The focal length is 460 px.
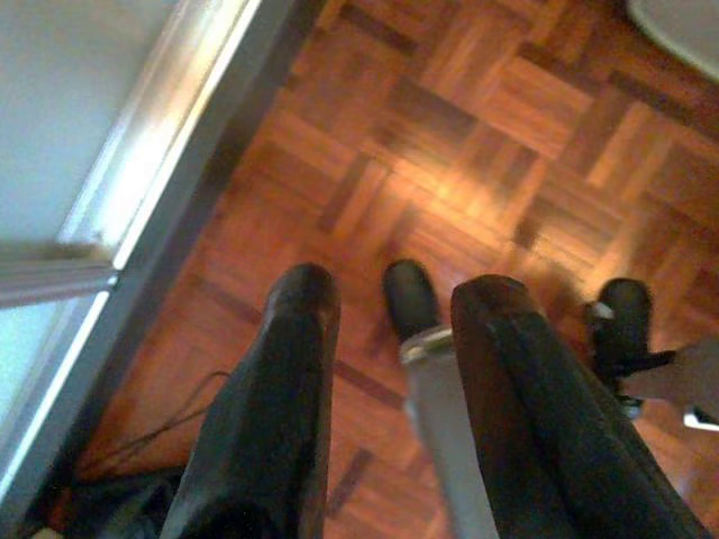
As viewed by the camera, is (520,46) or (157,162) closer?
(157,162)

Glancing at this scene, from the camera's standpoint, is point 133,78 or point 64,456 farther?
point 64,456

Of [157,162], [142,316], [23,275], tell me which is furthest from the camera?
[142,316]

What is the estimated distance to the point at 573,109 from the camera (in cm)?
62.5

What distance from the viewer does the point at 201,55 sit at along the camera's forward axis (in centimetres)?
51.2

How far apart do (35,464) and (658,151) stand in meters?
0.921

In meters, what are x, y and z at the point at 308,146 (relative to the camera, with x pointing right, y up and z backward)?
(-0.077, 0.172, -0.646)

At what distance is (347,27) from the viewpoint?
2.076ft

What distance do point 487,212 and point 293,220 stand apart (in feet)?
0.896

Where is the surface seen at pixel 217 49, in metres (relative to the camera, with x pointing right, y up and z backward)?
(-0.166, 0.250, -0.520)

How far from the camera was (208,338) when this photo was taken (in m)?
0.670

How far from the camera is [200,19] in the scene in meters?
0.502

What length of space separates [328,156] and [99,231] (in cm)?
30.5

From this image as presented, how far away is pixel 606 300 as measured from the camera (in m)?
0.604

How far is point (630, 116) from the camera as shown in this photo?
2.032 feet

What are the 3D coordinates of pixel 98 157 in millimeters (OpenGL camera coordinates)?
(-275, 115, -473)

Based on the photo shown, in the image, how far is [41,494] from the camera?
60.7 centimetres

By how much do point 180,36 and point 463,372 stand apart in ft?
1.717

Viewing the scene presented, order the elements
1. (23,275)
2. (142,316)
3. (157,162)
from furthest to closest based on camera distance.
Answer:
(142,316), (157,162), (23,275)

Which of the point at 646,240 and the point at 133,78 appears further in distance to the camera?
the point at 646,240

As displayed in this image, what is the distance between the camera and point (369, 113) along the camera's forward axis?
64.2 cm

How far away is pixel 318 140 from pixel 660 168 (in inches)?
18.60

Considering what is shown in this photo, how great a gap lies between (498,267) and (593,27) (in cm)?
35.0
